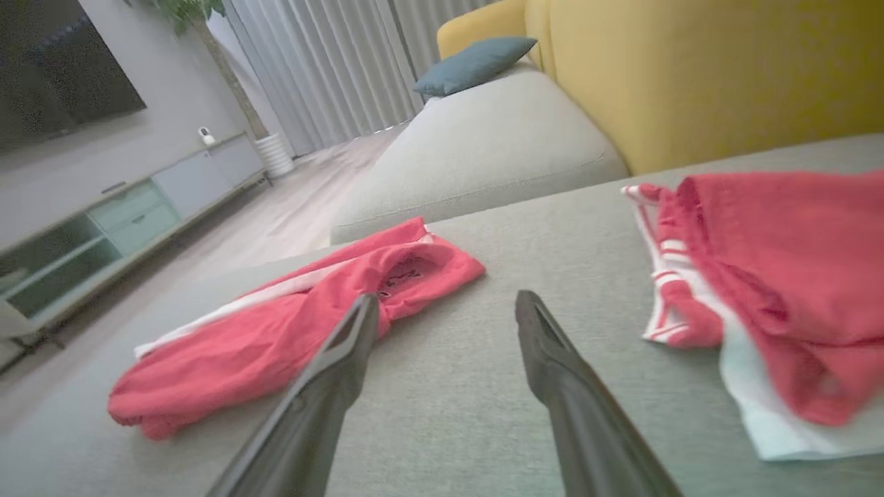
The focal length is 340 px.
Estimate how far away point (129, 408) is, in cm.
23.0
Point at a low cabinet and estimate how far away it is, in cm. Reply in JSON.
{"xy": [137, 206], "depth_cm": 193.3}
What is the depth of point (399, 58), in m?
3.260
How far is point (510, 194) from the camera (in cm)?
55.4
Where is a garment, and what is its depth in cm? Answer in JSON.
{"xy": [276, 331], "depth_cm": 23.3}
